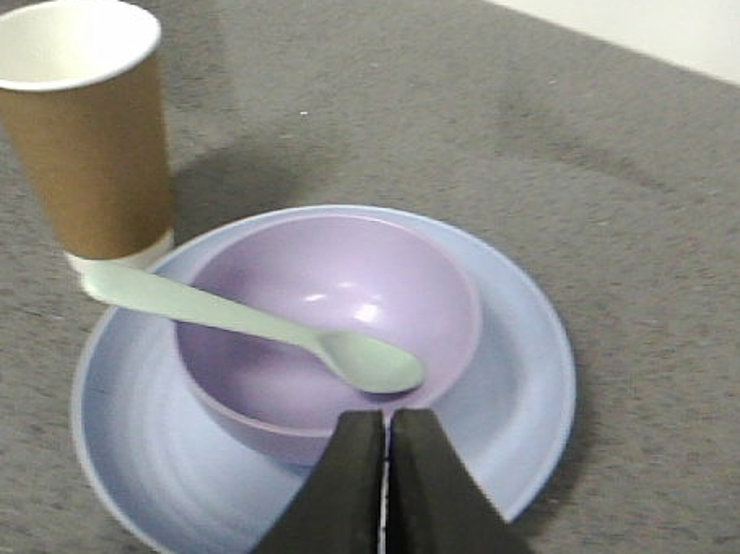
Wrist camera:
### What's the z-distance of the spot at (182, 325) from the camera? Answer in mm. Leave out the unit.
359

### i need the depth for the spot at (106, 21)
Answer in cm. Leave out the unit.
43.2

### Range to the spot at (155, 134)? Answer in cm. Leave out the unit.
42.2

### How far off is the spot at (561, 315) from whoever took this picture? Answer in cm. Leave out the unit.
43.9

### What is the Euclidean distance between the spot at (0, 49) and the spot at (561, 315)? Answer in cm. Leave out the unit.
31.8

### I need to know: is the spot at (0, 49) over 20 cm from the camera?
Yep

